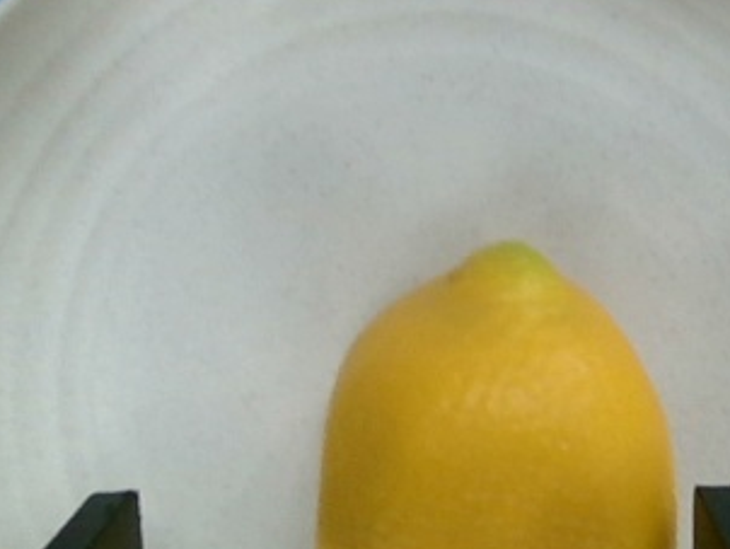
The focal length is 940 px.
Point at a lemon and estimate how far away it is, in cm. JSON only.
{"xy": [499, 511], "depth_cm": 15.8}
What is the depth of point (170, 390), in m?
0.196
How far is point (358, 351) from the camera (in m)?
0.185
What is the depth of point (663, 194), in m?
0.192
